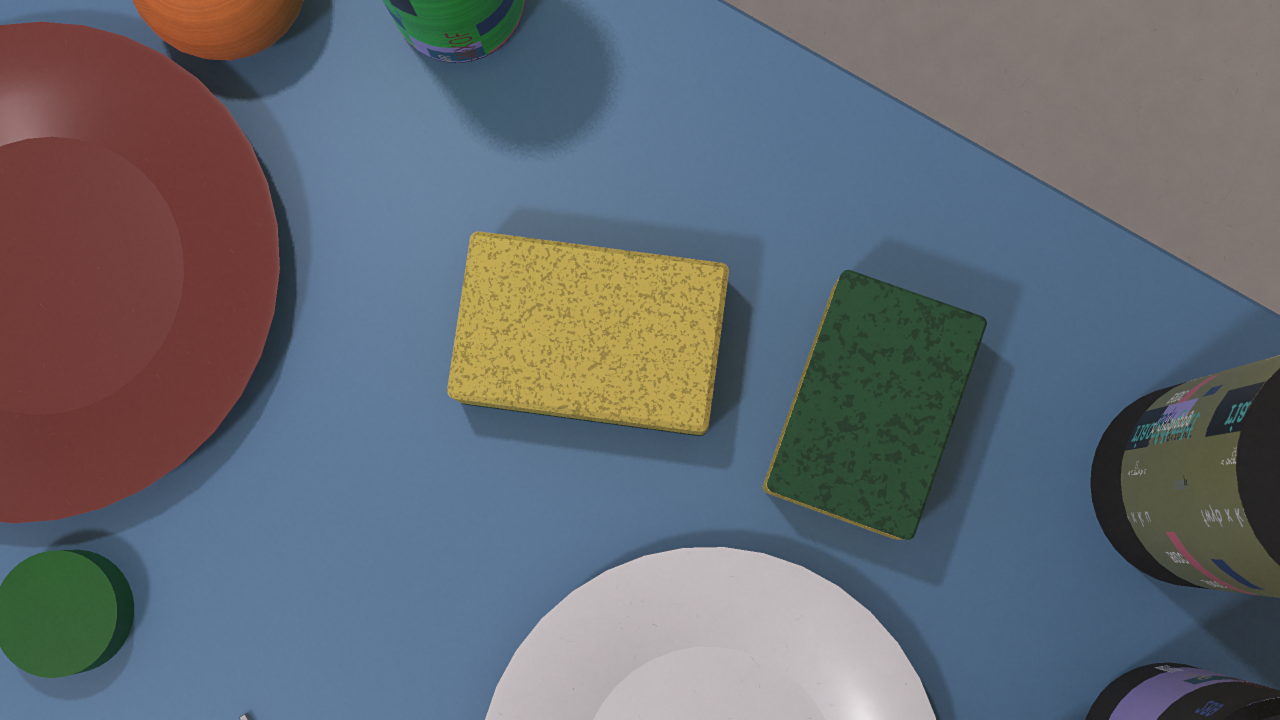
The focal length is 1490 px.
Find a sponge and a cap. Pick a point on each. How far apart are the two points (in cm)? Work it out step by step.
Sponge: pixel (875, 405), depth ≈ 53.5 cm
Cap: pixel (64, 612), depth ≈ 55.3 cm
Gap across the image ≈ 30.8 cm
Depth gap = 55.3 - 53.5 = 1.8 cm
Total distance = sqrt(gap across the image^2 + depth gap^2) = sqrt(30.8^2 + 1.8^2) = 30.9 cm
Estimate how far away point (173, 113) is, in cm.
57.7
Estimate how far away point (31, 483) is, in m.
0.56
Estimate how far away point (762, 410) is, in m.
0.57
